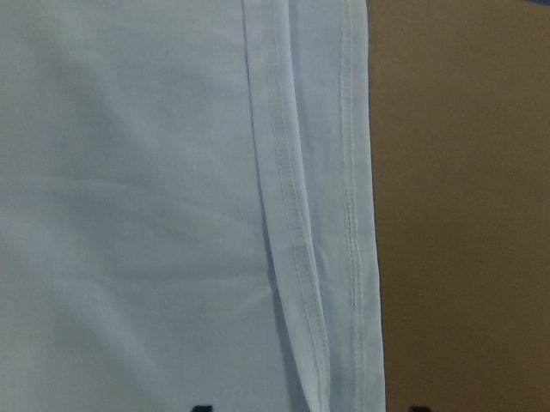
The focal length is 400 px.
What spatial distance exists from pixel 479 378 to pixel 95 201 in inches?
9.45

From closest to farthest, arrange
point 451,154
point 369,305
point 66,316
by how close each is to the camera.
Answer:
point 66,316
point 369,305
point 451,154

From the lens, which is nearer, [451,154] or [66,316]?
[66,316]

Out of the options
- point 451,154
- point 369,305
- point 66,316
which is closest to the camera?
point 66,316

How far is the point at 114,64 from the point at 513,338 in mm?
285

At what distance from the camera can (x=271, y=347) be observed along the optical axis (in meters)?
0.22

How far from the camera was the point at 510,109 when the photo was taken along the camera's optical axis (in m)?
0.26

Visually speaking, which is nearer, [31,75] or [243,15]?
[31,75]

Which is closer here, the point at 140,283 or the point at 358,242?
the point at 140,283

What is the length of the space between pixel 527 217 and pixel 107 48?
0.28 meters

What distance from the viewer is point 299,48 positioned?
244mm

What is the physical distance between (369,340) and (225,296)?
8.6 cm

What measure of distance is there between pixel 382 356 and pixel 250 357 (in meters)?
0.07

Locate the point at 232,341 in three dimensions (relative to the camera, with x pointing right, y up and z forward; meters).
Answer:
(-0.024, -0.074, 0.215)

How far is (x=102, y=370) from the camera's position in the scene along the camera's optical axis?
20.3cm

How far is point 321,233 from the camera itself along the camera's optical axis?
23.0cm

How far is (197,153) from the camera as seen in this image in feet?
0.74

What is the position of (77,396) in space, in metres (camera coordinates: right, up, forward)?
(-0.100, -0.097, 0.200)

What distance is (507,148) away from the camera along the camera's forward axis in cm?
25.8

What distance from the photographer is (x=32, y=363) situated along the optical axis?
0.655ft

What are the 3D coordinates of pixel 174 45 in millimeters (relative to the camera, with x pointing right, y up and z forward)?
(-59, 93, 232)

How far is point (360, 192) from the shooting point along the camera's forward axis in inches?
9.37

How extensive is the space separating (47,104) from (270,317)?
0.17 meters
